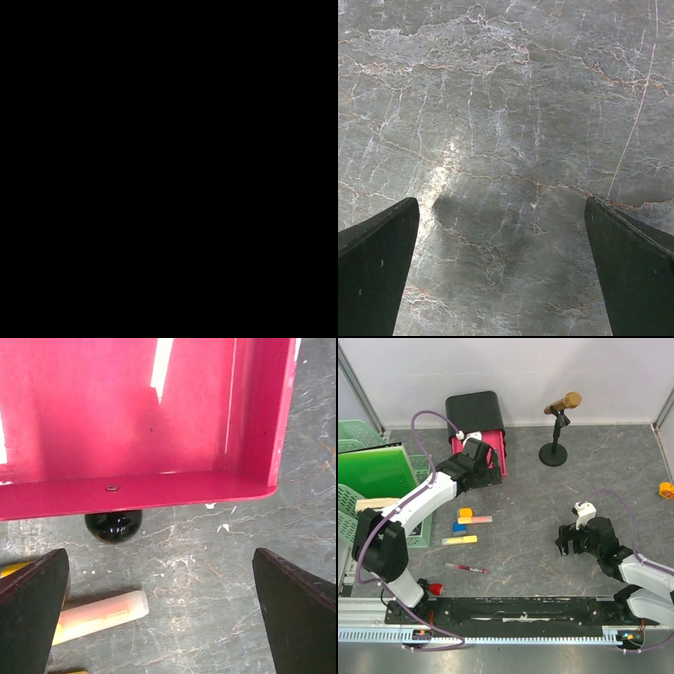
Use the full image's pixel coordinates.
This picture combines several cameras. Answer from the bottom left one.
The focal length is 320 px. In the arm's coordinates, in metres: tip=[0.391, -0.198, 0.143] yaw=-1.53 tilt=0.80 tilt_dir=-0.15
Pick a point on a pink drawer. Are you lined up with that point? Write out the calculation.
Pink drawer: at (90, 420)
Where the gripper would land if lowered vertically: (132, 524)
Offset right in the image ≈ -0.031 m
Offset up in the image ≈ 0.067 m
Image right, in the arm's axes = (cos(yaw), sin(yaw)) = (cos(-1.53), sin(-1.53)) = (0.041, -0.999)
Image up, in the arm's axes = (-sin(yaw), cos(yaw)) = (0.999, 0.041)
Move = offset right × image right + offset up × image up = -0.031 × (0.041, -0.999) + 0.067 × (0.999, 0.041) = (0.066, 0.034) m
New position = tip + move = (0.391, -0.198) + (0.066, 0.034) = (0.457, -0.164) m
Length of the move = √(0.066² + 0.034²) = 0.074 m
Lined up (within 0.02 m)? 0.074 ≥ 0.02, so no
